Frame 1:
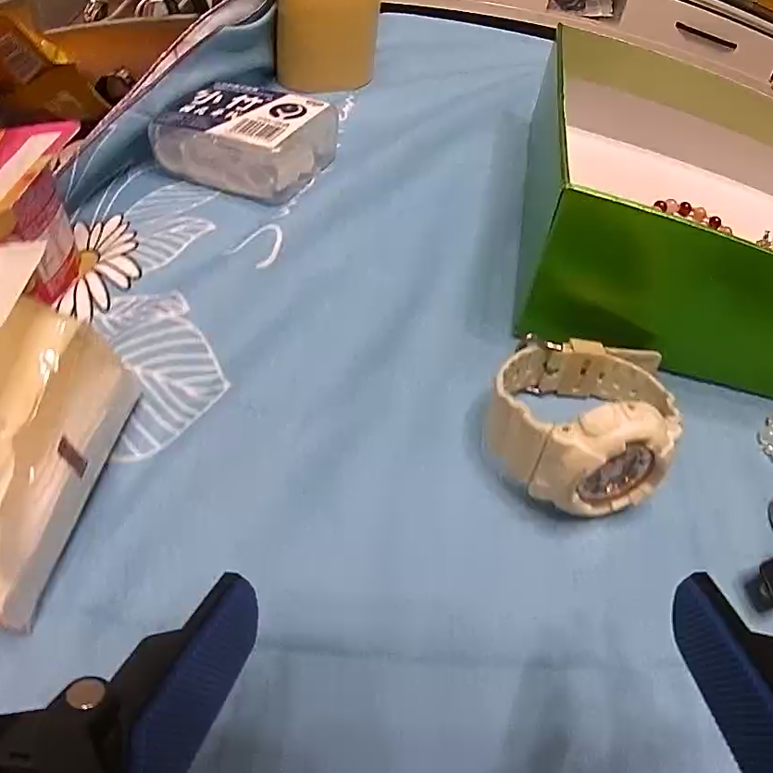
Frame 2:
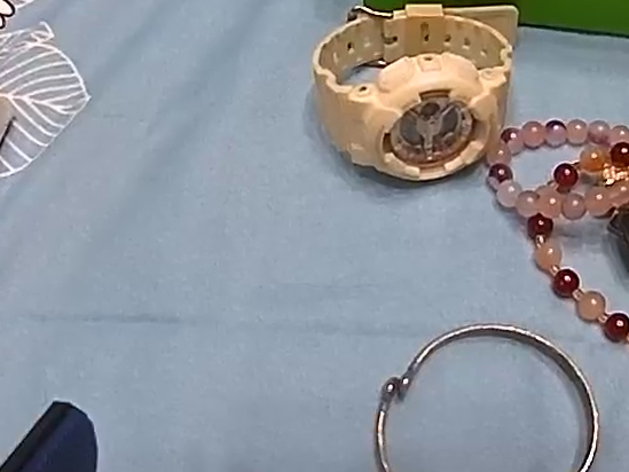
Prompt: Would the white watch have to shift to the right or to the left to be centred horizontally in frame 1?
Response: left

